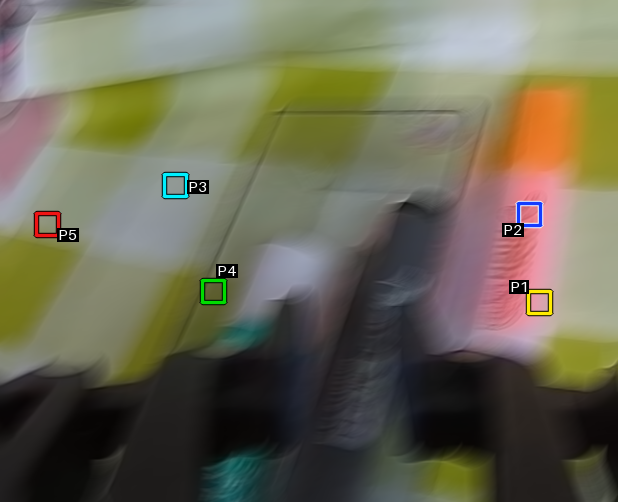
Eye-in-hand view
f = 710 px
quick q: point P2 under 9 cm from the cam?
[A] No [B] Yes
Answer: A
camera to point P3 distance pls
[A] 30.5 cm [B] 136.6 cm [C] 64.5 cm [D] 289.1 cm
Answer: A
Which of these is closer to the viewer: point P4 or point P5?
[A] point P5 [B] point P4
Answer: B
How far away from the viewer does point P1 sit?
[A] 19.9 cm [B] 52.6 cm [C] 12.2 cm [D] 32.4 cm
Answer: A
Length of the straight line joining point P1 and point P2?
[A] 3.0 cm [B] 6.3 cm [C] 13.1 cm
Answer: A
